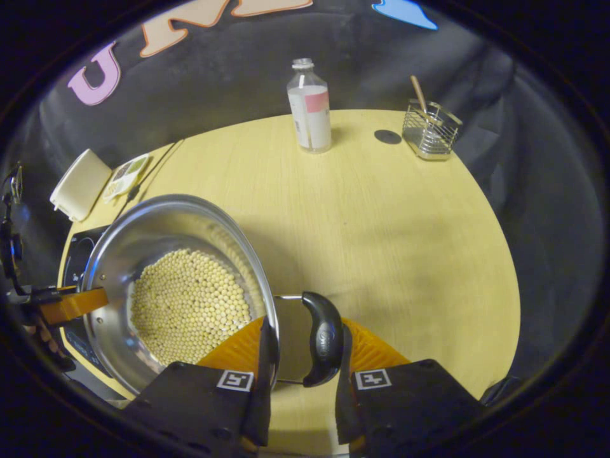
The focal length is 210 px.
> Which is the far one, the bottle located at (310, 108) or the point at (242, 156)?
point at (242, 156)
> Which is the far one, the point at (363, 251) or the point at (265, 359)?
point at (363, 251)
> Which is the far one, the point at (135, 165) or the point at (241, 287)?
point at (135, 165)
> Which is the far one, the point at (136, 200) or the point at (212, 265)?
point at (136, 200)
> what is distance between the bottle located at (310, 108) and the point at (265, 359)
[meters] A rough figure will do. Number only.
0.33
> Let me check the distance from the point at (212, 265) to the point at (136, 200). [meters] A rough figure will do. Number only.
0.34
